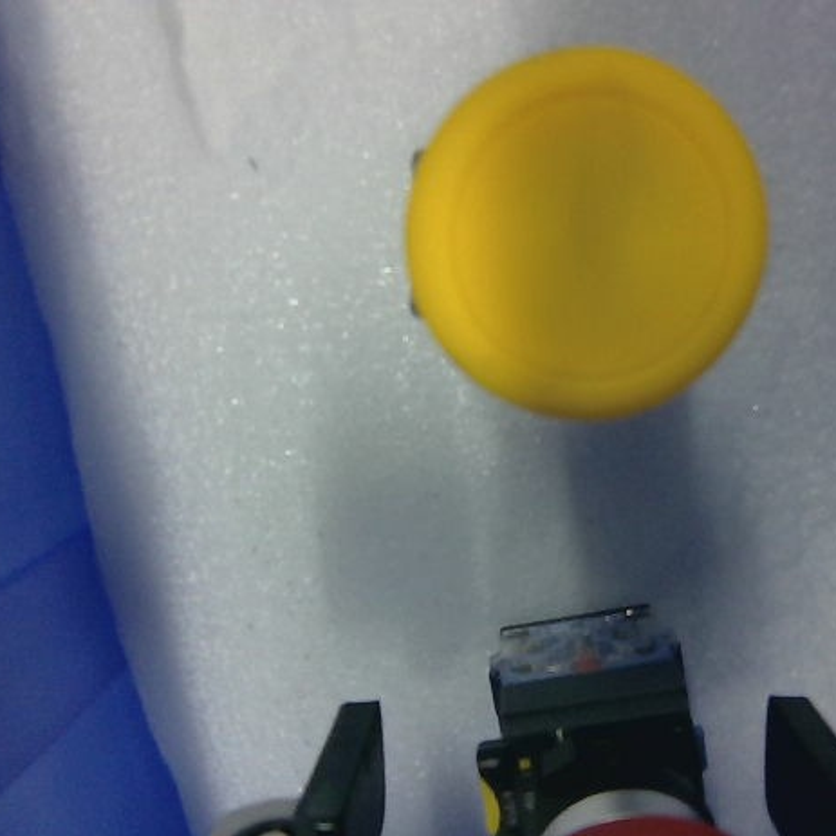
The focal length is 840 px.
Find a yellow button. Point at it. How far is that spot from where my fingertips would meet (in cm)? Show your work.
Where the fingertips would meet: at (569, 737), depth ≈ 16.0 cm
Yellow button: at (585, 208), depth ≈ 8.5 cm
Forward = object depth − fingertip depth = 8.5 − 16.0 = -7.5 cm
Right of the fingertips ≈ -0.4 cm
Down from the fingertips ≈ -8.1 cm
Straight-line distance = √(forward² + right² + down²) = √((-7.5)² + (-0.4)² + (-8.1)²) = 11.0 cm
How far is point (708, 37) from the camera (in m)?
0.155
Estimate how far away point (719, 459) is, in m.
0.171
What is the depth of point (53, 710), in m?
0.159
